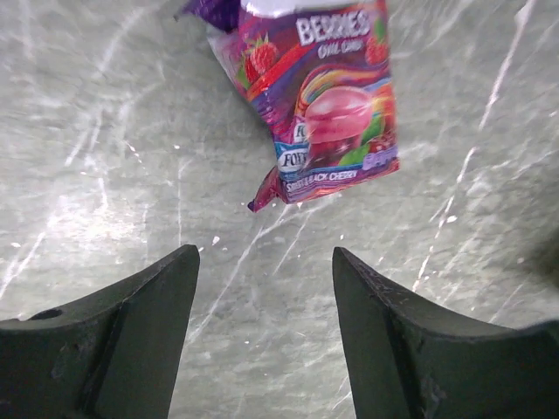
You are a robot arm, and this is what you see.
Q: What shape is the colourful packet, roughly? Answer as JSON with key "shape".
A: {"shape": "rectangular"}
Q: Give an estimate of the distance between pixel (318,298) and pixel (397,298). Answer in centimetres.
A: 21.3 cm
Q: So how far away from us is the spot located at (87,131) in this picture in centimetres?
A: 20.2 cm
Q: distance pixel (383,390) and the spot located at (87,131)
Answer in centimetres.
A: 20.6 cm
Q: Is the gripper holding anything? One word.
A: No
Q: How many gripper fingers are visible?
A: Two fingers
